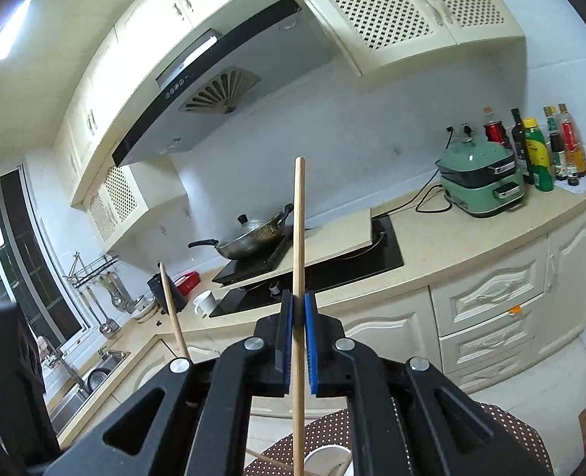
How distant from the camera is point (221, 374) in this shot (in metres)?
0.06

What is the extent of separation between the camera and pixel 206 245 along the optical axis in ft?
4.63

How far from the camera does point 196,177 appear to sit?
123.9 cm

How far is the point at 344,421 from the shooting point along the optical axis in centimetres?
35.3

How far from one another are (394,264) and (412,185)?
20.49 inches

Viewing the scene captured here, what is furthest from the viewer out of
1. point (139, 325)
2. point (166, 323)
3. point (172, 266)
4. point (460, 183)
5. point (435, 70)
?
point (172, 266)

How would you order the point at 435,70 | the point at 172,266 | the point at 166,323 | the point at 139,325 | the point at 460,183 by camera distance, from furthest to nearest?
the point at 172,266
the point at 139,325
the point at 166,323
the point at 435,70
the point at 460,183

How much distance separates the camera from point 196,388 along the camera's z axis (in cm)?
6.0

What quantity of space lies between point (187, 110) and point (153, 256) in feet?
4.16

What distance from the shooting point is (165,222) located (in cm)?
143.9

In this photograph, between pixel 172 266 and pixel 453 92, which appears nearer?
pixel 453 92

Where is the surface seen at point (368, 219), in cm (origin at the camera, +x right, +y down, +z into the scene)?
(26.1, -6.3, 80.1)

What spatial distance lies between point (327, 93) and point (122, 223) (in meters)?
1.29

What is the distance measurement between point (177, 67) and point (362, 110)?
0.78 m

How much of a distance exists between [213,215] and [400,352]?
1139 millimetres

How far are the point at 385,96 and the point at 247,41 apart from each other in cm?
63.1

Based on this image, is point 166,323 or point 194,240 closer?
point 166,323

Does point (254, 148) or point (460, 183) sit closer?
point (460, 183)

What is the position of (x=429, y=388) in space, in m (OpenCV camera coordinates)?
(0.041, 0.045, 0.053)

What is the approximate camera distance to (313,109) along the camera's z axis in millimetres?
944

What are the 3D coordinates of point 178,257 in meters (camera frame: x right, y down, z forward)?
(-0.800, 0.136, 1.533)

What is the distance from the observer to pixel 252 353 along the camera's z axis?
7.3cm

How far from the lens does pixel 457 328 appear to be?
54.7cm
